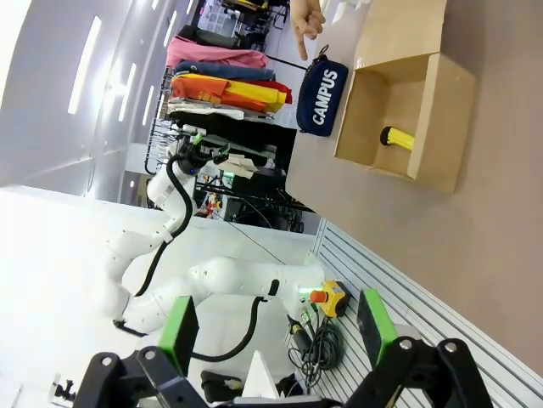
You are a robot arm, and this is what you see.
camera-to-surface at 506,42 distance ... 29 cm
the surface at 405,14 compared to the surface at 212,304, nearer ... the surface at 405,14
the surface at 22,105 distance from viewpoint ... 166 cm
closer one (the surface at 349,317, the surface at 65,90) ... the surface at 349,317
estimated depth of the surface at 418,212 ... 46 cm
